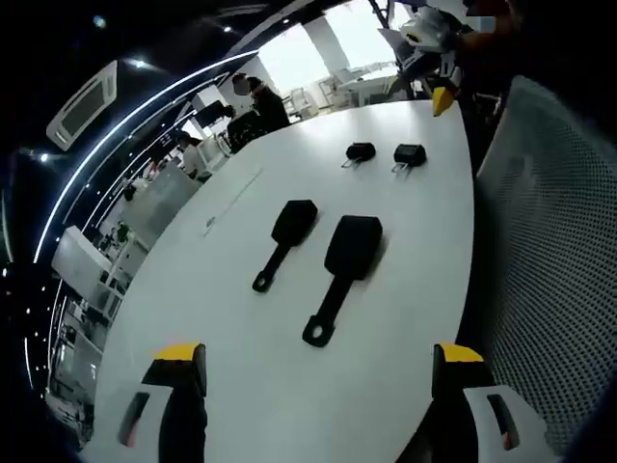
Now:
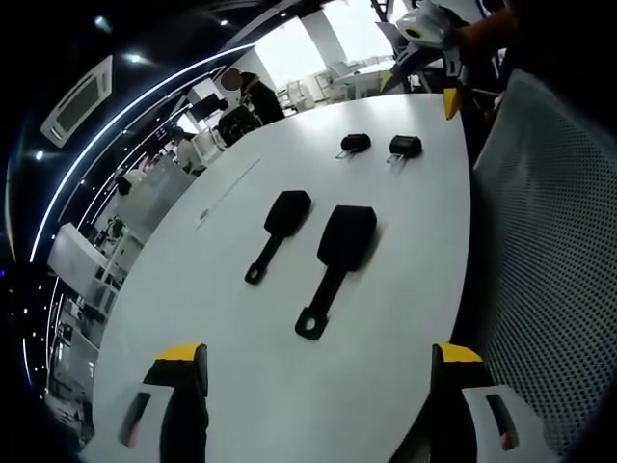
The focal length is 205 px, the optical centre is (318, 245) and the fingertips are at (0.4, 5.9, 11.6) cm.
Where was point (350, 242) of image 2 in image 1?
[357, 252]
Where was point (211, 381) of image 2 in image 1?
[211, 384]
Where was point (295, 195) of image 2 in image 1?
[301, 204]
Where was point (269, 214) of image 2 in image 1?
[276, 223]
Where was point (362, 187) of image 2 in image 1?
[367, 196]
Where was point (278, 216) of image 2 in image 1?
[284, 226]
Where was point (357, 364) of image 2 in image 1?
[362, 370]
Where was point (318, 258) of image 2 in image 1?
[325, 268]
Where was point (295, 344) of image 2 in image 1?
[301, 351]
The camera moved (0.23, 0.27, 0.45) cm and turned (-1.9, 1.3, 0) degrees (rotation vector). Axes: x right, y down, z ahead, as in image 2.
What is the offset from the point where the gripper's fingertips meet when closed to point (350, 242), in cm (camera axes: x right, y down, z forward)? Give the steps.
Match in image 1: (357, 252)
Lens distortion: small
Without the rotation = (357, 252) rotated by (1.9, -1.3, 0) degrees = (352, 245)
Disparity in y = 245 - 242 = 3 px, too small to triangulate
Depth: about 20.8 cm
Right of the camera = (x - centre x) * depth / focal length = (350 - 318) * 20.8 / 205 = 3.2 cm
Down from the camera = (y - centre y) * depth / focal length = (242 - 245) * 20.8 / 205 = -0.3 cm
From the fingertips = (right, down, depth) - fingertips = (3.2, -0.3, 20.8) - (0.4, 5.9, 11.6) = (2.8, -6.2, 9.2) cm
If I closed now, would that point be between the fingertips? no
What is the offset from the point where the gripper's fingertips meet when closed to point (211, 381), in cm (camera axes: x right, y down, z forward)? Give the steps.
Match in image 1: (211, 384)
Lens distortion: too large to triangulate
Depth: about 18.9 cm
Right of the camera: about -13.3 cm
Down from the camera: about 16.9 cm
From the fingertips = (right, down, depth) - fingertips = (-13.3, 16.9, 18.9) - (0.4, 5.9, 11.6) = (-13.7, 11.0, 7.3) cm
If I closed now, would that point be between the fingertips? no
